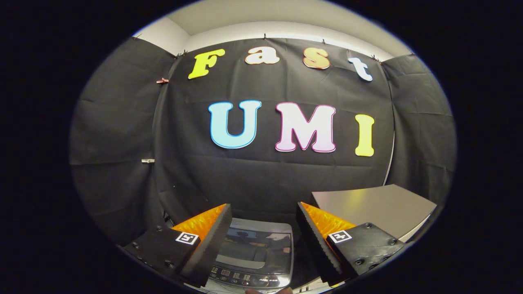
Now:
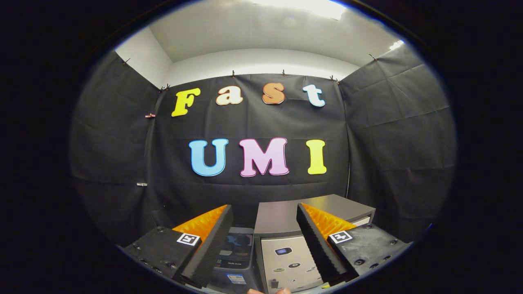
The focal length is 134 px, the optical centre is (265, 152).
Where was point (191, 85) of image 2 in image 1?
[212, 48]
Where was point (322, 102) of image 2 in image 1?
[370, 77]
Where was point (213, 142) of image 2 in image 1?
[241, 104]
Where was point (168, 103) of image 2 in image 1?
[185, 67]
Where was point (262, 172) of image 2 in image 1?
[303, 147]
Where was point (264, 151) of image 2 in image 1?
[307, 119]
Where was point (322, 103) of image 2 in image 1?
[370, 78]
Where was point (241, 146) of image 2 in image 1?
[279, 111]
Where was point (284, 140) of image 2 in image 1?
[332, 109]
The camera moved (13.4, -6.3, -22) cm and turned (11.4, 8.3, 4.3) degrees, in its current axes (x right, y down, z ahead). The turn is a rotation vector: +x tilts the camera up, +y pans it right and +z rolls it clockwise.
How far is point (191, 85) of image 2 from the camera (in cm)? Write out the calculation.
In image 1: (212, 48)
Lens distortion: too large to triangulate
Depth by eye ≈ 109.3 cm
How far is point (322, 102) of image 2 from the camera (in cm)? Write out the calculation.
In image 1: (370, 77)
Lens distortion: too large to triangulate
Depth by eye ≈ 110.2 cm
